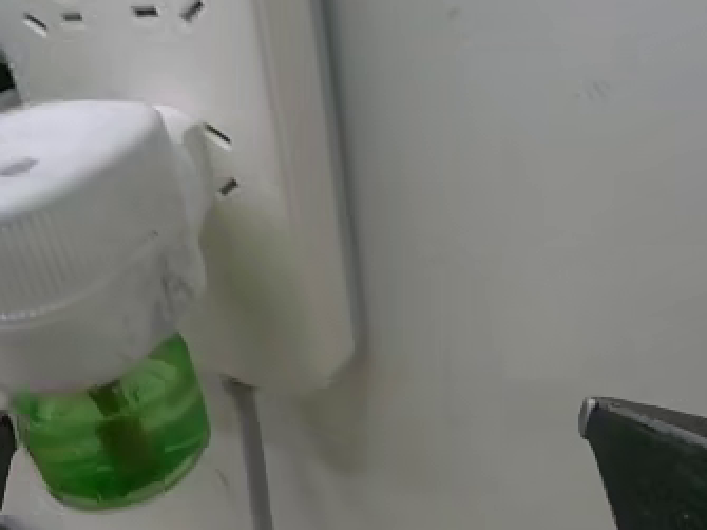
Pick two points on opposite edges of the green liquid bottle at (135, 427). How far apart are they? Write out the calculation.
True size ~ 4.1 cm
Endpoints: (36, 466), (204, 401)
Apparent size = sqrt((204 - 36)**2 + (466 - 401)**2) = 180 px
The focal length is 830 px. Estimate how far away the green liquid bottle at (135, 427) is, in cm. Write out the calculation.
Depth = focal length * true size / apparent size = 830 * 4.1 / 180 = 18.9 cm
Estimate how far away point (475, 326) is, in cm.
21.6
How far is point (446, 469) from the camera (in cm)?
24.6
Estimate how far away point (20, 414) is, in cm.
17.8
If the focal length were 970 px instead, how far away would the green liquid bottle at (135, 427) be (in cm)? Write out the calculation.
Depth = focal length * true size / apparent size = 970 * 4.1 / 180 = 22.1 cm
